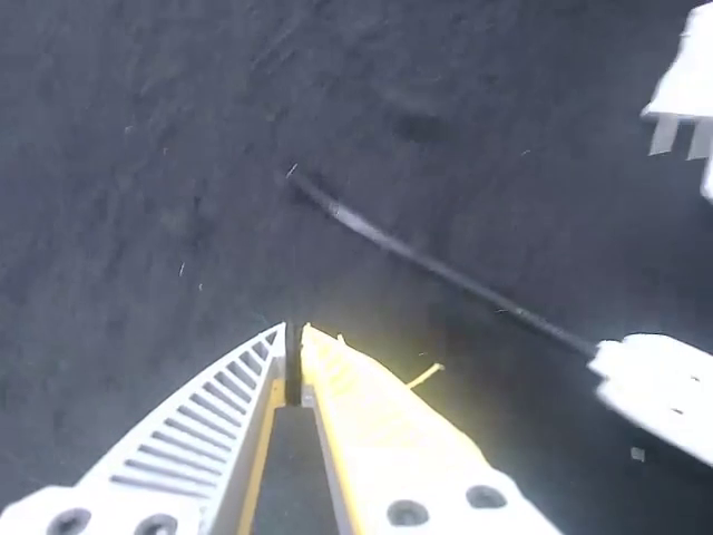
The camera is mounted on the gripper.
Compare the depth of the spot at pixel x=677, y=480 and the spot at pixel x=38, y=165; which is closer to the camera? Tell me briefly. The spot at pixel x=677, y=480 is closer.
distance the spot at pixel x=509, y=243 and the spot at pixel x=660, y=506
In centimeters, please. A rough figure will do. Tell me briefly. ~10 centimeters
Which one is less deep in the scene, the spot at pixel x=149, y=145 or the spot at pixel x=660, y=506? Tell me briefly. The spot at pixel x=660, y=506 is closest.
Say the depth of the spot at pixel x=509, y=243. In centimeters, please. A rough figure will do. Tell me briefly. It's about 19 centimeters away.
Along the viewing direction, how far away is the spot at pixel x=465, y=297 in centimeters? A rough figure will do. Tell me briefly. Looks like 19 centimeters.
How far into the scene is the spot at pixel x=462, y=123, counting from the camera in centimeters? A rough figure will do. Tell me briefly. That's 19 centimeters.
